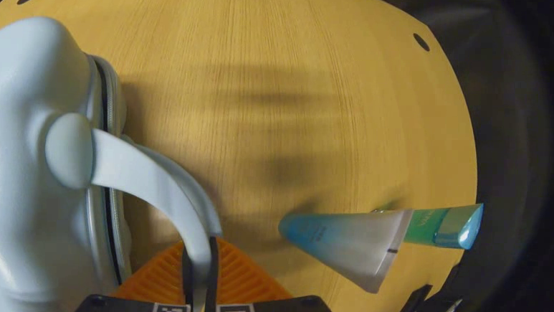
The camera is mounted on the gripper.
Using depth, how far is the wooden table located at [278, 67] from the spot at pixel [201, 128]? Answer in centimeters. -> 11.8 centimetres
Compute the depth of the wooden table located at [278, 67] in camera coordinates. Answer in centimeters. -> 24.0 centimetres
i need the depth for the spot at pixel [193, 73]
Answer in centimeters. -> 20.6 centimetres
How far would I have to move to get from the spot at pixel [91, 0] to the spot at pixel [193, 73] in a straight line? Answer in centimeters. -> 25.3 centimetres
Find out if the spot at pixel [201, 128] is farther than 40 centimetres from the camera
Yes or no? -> no
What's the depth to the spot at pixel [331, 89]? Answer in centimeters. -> 26.0 centimetres
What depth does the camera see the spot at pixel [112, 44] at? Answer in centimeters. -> 18.1 centimetres
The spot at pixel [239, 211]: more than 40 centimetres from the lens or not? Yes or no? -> no
